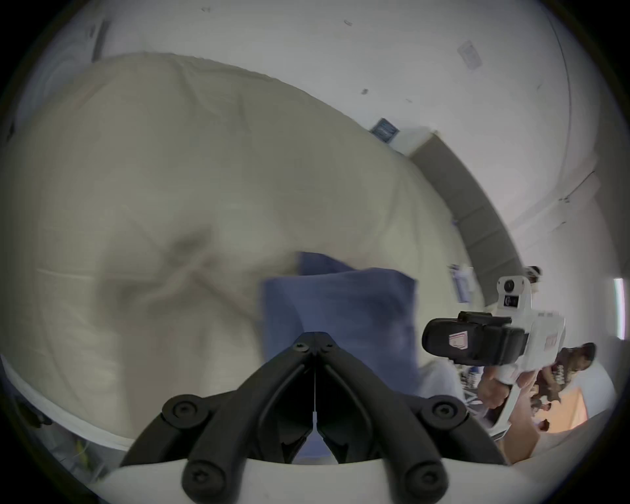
If I drew a straight line from the spot at 211,131 to the spot at 394,171, how long would it be?
[A] 166 centimeters [B] 62 centimeters [C] 38 centimeters [D] 101 centimeters
Answer: B
Quick sanity check: the spot at 242,327 more than 6.9 centimeters out from the camera?
[A] Yes [B] No
Answer: A
Is the distance from the camera to the spot at 250,176 greater than the distance to the spot at 293,106?
[A] No [B] Yes
Answer: A
The spot at 394,171 is how far from the camera?
[A] 63 centimeters [B] 42 centimeters
Answer: A
If you measured from the camera, how much farther would the spot at 153,204 be than the spot at 164,329?
[A] 39 centimeters [B] 4 centimeters [C] 8 centimeters [D] 18 centimeters
Answer: B
Estimate the camera's range to the spot at 211,131.
[A] 48 centimeters [B] 90 centimeters [C] 26 centimeters
Answer: C
